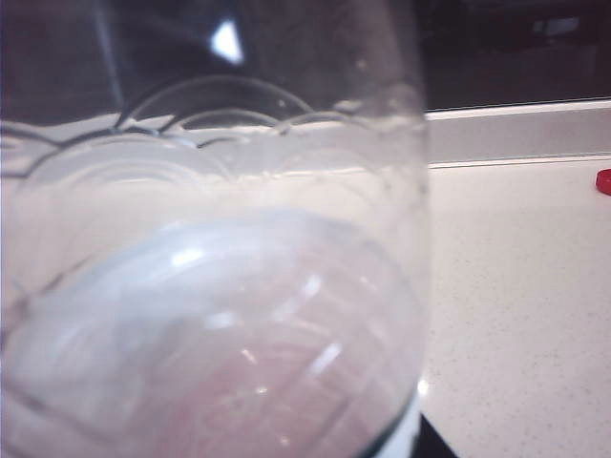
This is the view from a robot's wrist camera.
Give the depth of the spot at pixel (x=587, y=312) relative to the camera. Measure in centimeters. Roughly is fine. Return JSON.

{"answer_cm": 25}

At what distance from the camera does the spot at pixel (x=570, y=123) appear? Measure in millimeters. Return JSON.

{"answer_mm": 431}

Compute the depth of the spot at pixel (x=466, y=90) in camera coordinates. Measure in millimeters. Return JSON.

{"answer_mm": 450}

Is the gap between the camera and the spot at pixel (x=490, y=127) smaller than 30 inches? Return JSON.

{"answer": true}

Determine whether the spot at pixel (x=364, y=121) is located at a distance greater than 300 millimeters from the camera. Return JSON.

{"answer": true}

